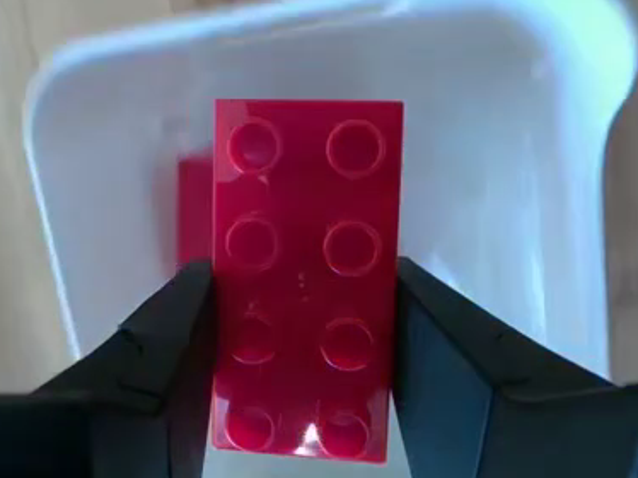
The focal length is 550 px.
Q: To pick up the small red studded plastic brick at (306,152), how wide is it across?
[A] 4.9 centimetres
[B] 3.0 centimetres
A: B
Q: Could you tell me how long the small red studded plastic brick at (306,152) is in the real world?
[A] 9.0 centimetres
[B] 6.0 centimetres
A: B
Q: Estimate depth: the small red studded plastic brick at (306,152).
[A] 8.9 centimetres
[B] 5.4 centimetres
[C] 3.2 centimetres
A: A
